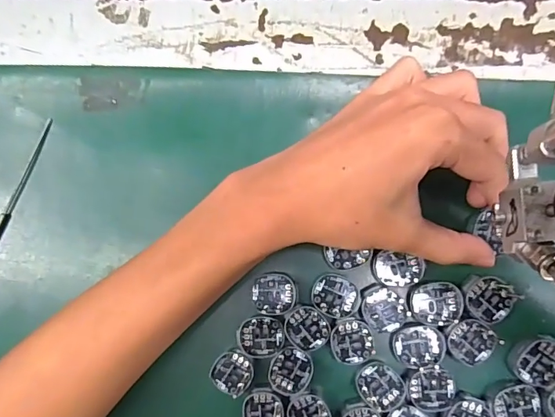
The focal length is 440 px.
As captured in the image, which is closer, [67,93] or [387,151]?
[387,151]

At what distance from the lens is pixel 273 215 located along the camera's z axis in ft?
0.725

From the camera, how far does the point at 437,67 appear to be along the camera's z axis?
0.280m

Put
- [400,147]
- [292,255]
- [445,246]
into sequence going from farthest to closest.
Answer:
[292,255] > [445,246] > [400,147]

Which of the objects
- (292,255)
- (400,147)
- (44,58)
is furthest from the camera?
(44,58)

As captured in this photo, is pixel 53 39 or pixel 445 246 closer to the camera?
pixel 445 246

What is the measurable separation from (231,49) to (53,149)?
132 mm

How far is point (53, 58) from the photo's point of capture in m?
0.300

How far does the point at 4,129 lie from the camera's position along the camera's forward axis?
291 mm

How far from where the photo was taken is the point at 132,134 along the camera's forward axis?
0.936ft

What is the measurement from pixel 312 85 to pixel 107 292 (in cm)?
17.4

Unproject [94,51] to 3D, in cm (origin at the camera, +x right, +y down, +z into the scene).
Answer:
(-11.9, -9.9, 29.5)

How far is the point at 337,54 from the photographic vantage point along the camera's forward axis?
285mm

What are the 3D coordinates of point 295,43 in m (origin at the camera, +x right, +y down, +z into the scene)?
(0.010, -0.099, 0.288)

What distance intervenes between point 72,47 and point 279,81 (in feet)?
0.457

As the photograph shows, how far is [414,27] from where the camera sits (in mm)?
284

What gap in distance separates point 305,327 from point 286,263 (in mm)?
41

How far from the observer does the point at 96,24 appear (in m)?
0.297

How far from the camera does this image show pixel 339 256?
0.863 ft

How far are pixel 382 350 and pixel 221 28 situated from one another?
221mm

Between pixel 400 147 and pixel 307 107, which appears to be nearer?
pixel 400 147

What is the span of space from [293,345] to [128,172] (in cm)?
15.2

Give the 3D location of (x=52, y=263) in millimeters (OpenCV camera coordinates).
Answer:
(-150, 37, 281)
